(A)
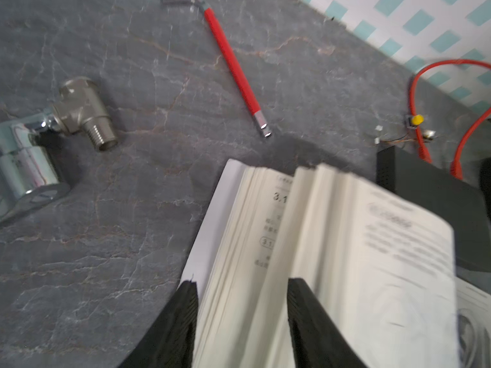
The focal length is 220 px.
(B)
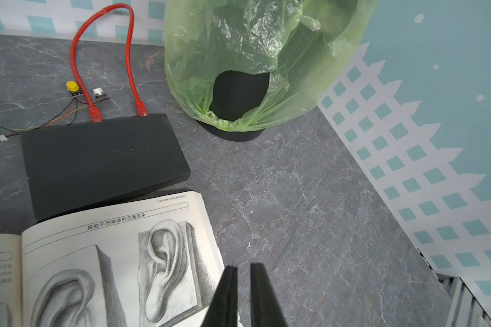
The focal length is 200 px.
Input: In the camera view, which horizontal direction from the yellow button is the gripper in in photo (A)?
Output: Left.
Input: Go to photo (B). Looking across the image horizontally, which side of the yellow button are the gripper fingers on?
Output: Right.
